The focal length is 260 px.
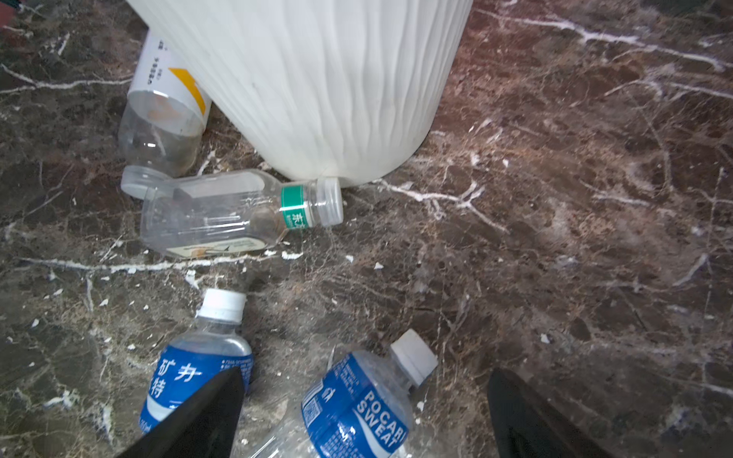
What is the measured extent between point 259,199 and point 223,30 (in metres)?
0.12

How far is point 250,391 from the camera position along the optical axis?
22.0cm

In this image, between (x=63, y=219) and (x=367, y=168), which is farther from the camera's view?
(x=63, y=219)

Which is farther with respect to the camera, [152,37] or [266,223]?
[152,37]

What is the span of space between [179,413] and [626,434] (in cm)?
29.0

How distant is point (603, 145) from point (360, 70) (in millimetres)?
272

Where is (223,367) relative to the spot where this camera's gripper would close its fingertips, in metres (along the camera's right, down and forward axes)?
(-0.096, 0.034, 0.083)

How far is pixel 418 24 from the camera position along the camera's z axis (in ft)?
0.43

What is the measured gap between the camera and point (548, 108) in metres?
0.28

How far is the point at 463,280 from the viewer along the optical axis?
0.23 m

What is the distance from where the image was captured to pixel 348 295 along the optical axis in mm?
236

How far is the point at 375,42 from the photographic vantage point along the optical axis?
12.7 centimetres

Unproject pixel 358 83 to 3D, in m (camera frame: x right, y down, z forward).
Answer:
(-0.003, -0.082, 0.145)

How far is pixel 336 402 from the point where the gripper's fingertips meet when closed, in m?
0.08

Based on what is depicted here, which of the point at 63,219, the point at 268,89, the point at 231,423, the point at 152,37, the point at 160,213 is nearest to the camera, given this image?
the point at 231,423

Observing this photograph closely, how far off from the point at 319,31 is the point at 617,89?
33.9 cm

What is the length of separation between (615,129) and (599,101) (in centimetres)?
3.5

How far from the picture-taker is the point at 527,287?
0.742 feet

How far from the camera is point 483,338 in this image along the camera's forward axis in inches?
8.55

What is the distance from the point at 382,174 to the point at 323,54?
14.3 centimetres

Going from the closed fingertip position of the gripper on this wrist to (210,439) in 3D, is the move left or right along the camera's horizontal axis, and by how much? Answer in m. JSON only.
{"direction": "left", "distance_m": 0.047}

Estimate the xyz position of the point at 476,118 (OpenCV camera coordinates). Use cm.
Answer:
(12.3, -12.1, 27.9)

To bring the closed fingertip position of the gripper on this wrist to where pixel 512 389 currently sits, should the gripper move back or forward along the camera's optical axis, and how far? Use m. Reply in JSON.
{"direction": "back", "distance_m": 0.019}

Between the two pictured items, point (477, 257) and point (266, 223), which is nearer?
point (266, 223)

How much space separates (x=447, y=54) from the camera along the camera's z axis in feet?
0.58

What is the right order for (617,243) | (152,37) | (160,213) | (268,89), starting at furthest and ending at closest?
(152,37) → (617,243) → (160,213) → (268,89)

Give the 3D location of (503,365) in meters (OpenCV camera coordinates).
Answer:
(0.115, 0.098, 0.210)
